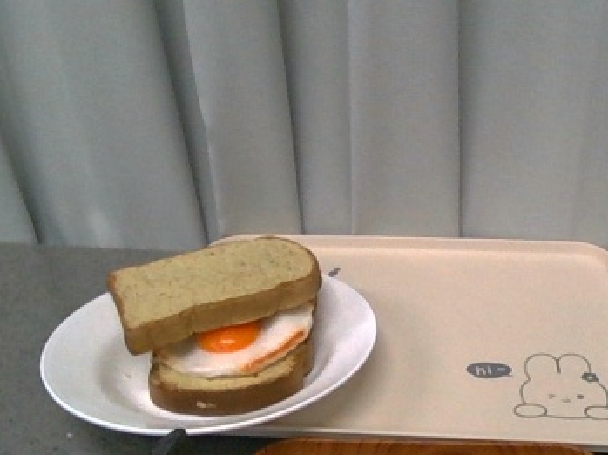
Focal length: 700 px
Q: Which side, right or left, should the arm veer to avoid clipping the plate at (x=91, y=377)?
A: right
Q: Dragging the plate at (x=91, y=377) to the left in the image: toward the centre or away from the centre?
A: away from the centre
